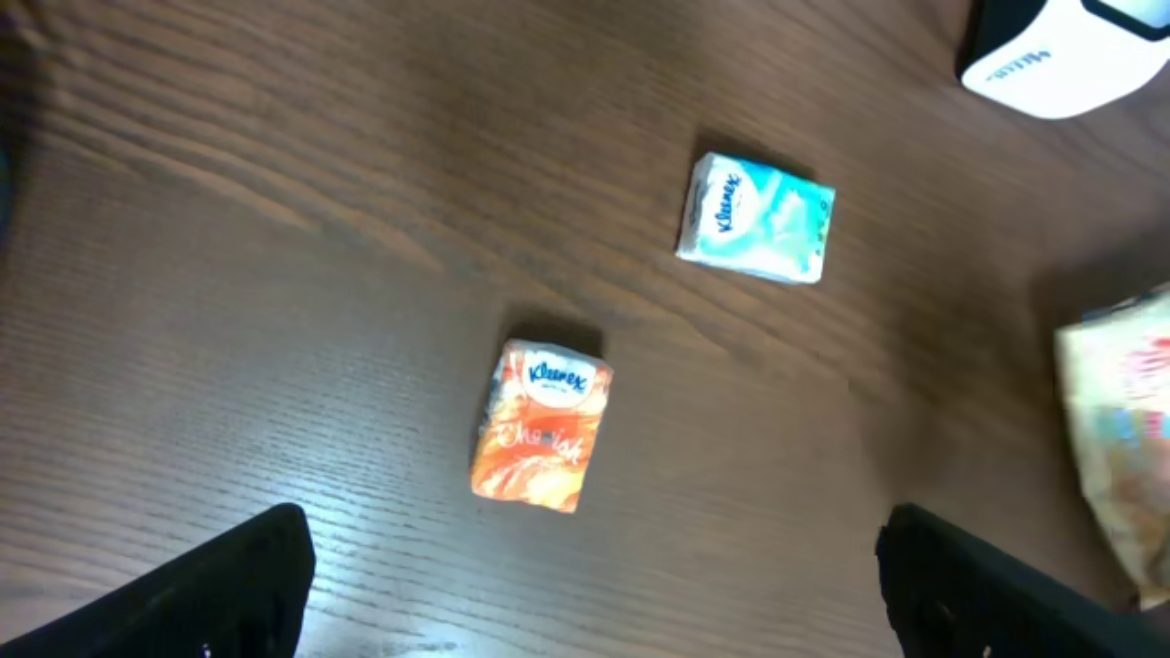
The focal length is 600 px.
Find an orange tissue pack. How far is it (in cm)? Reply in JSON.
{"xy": [540, 424], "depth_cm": 28.1}
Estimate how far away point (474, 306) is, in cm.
29.7
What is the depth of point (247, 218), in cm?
26.8
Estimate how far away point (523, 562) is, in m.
0.31
